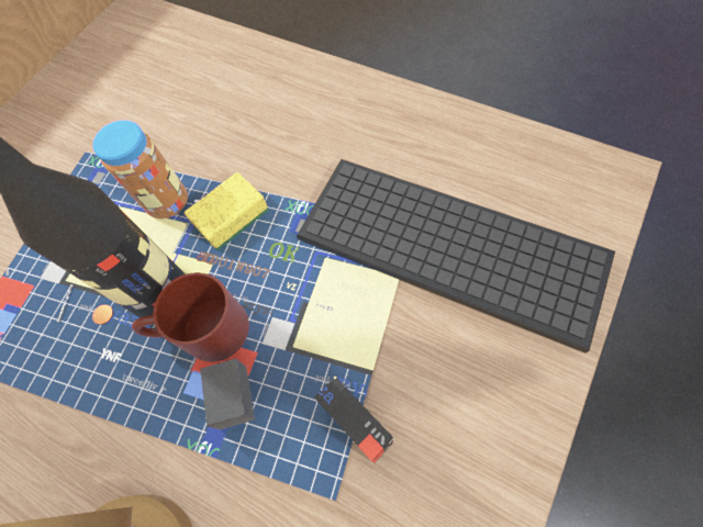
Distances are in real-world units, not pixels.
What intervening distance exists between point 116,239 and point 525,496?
18.07 inches

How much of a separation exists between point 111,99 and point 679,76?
170.7 cm

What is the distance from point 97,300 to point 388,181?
0.396 meters

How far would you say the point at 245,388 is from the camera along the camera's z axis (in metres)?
0.483

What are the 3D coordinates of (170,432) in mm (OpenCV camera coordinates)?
(-196, 183, 489)

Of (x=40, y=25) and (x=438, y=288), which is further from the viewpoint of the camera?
(x=40, y=25)

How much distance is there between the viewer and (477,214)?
0.556 meters

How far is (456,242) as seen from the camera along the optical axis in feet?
1.780

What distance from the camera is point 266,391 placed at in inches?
19.69

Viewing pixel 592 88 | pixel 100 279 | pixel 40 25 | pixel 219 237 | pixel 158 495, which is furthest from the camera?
pixel 592 88

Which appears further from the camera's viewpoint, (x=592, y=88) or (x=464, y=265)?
(x=592, y=88)

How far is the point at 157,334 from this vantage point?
1.674ft

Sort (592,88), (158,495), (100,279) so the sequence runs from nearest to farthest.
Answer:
(100,279) < (158,495) < (592,88)

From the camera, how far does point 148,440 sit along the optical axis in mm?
489

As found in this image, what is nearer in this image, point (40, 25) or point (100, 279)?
point (100, 279)

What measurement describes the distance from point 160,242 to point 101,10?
514 mm

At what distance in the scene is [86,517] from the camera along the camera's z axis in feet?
1.066

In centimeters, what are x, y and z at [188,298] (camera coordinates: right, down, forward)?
(-18.7, 4.0, 51.8)

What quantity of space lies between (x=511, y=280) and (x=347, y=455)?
263 millimetres

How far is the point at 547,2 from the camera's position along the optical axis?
1700mm

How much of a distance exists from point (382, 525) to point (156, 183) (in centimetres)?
45.2

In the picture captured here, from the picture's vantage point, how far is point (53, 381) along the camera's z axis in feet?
1.715

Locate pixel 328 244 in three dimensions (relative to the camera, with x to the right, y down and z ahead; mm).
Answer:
(-28, -24, 557)
